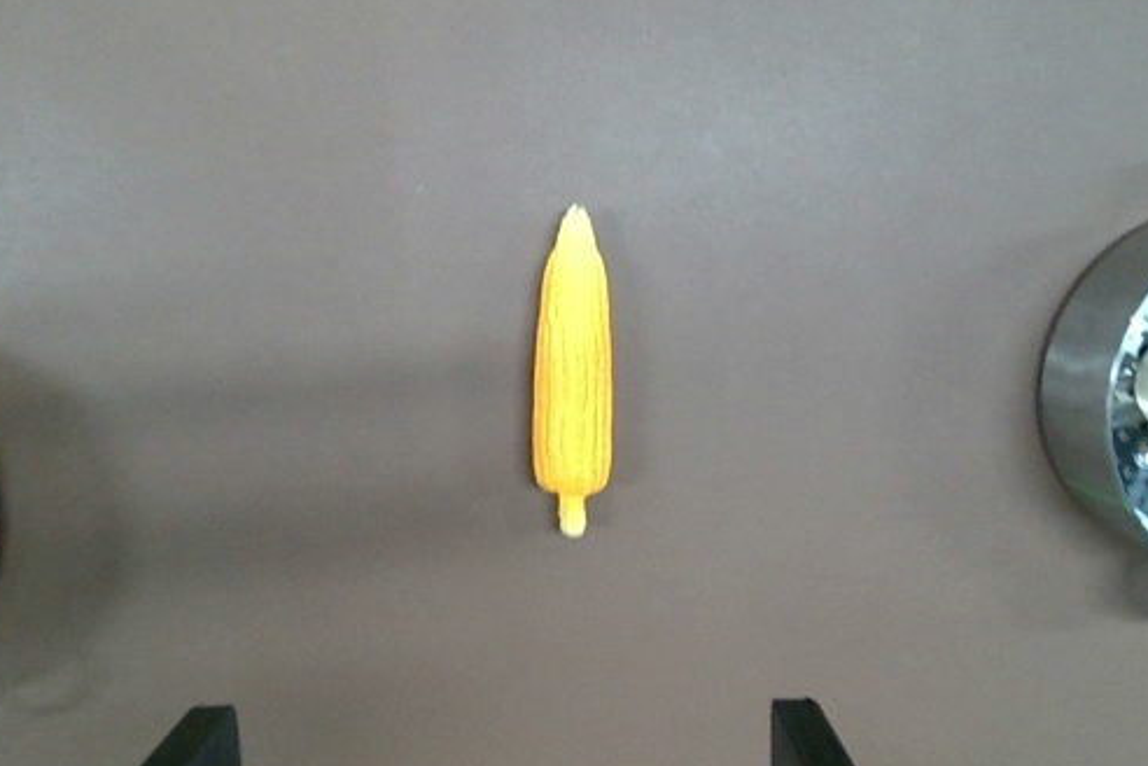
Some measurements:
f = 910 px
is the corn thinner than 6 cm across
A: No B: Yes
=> B
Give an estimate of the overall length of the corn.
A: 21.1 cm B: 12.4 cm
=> A
